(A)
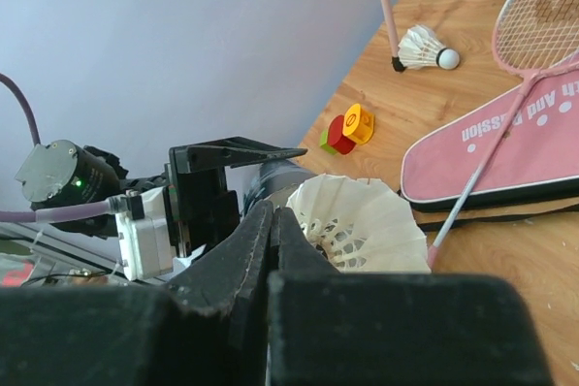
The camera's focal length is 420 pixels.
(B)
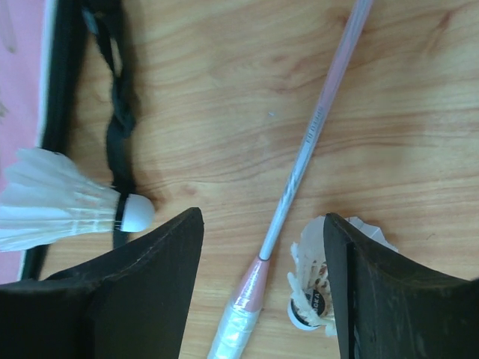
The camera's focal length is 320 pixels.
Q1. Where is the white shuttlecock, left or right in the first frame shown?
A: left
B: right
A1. B: right

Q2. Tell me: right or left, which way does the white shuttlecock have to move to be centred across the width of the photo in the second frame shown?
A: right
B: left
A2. A: right

